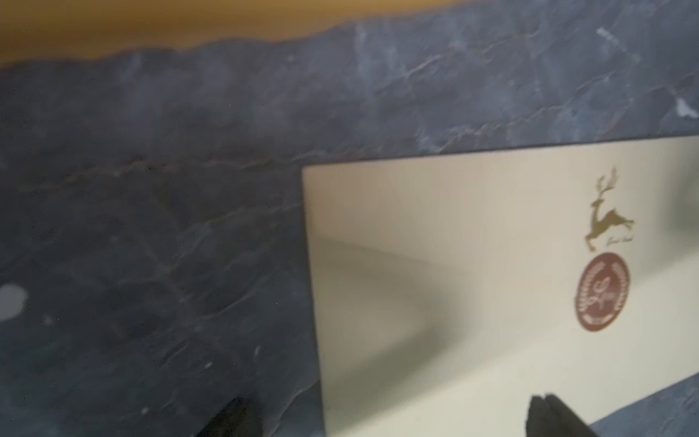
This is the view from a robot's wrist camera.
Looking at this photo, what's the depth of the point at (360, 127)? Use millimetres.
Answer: 95
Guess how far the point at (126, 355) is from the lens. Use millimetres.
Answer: 91
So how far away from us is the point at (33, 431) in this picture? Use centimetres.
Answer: 8.9
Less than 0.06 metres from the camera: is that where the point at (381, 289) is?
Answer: No.
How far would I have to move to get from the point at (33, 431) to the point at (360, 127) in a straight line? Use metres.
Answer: 0.096
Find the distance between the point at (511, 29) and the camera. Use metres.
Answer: 0.102
